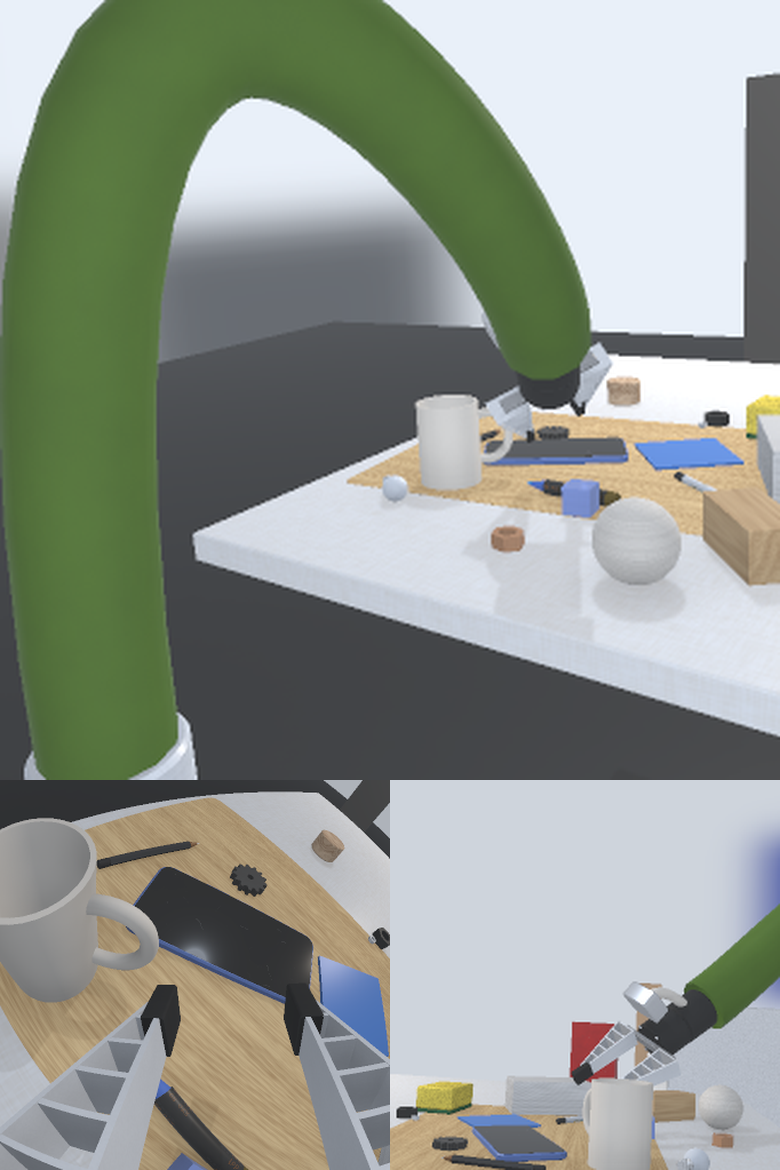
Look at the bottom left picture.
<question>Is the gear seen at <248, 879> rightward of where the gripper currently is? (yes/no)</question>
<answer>yes</answer>
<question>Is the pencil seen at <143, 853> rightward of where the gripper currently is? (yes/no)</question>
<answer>no</answer>
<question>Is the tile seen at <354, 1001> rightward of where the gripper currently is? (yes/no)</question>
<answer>yes</answer>
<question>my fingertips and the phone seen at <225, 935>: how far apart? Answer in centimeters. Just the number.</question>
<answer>9.9</answer>
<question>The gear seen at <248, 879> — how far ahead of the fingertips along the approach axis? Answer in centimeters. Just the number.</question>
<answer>16.3</answer>
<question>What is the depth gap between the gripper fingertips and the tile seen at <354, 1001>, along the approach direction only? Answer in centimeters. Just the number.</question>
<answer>10.4</answer>
